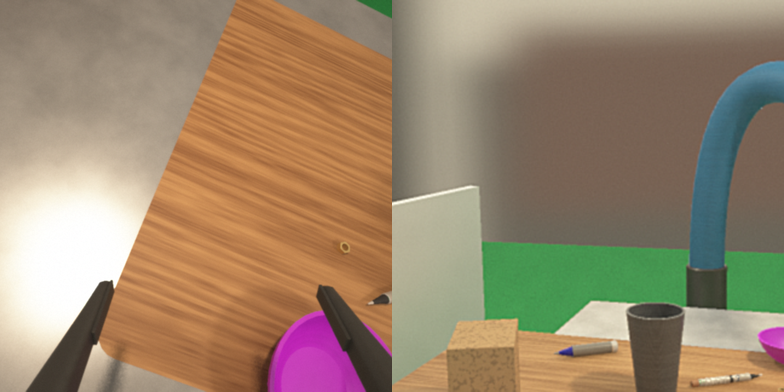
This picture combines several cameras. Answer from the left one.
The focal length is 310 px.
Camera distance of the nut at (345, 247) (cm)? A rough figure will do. 29 centimeters
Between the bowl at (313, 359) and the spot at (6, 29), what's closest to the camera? the bowl at (313, 359)
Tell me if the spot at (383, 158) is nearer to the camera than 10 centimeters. no
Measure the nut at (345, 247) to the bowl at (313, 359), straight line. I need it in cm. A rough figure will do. 10 centimeters
